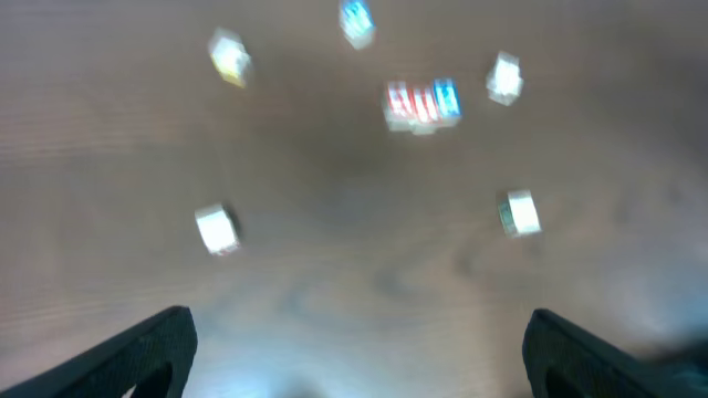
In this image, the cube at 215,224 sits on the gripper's left.
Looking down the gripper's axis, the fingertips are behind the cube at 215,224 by 25.2 cm.
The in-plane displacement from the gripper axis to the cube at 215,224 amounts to 14.7 cm to the left and 11.6 cm down.
